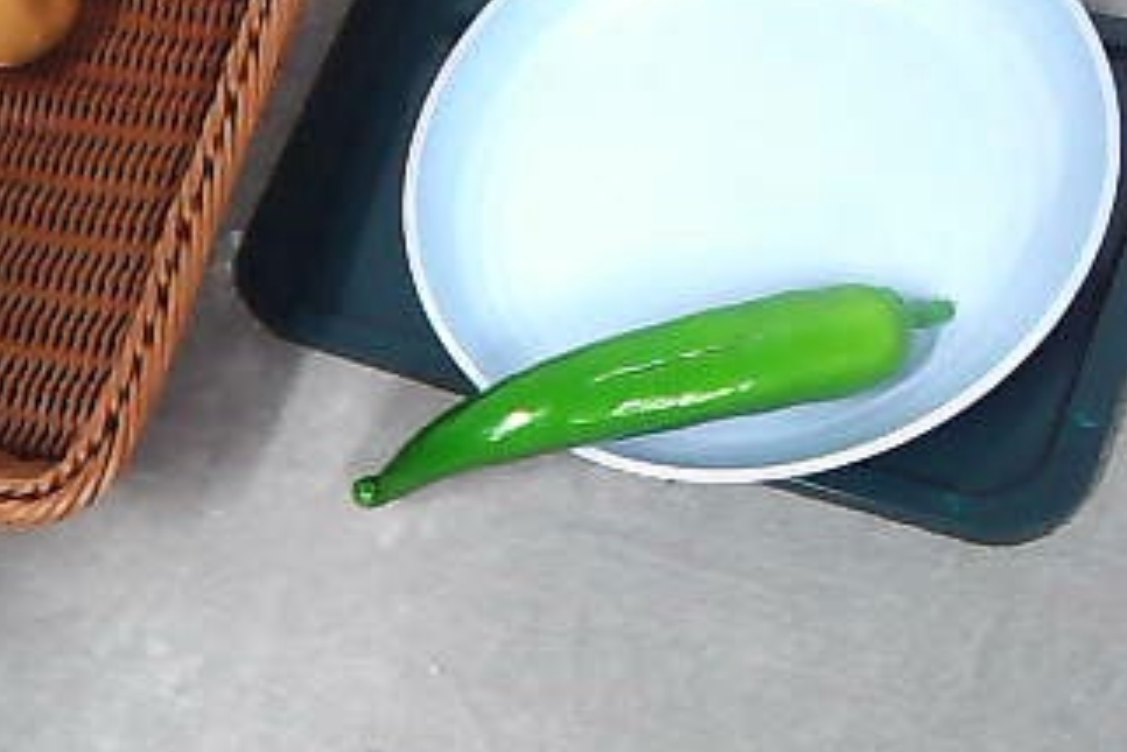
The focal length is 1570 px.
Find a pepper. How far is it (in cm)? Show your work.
Position in the image: (810, 344)
Endpoints: (409, 438), (951, 311)
Span in the image = √((951 − 409)² + (438 − 311)²) = 557 px
Actual span ≈ 15.4 cm
Distance from the camera = focal length × actual span ÷ span in the image = 1570 × 15.4 ÷ 557 = 43.4 cm
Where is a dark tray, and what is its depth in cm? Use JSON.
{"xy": [995, 477], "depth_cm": 43.2}
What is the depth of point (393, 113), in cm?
52.5
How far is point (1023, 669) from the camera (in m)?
0.42
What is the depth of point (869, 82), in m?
0.47
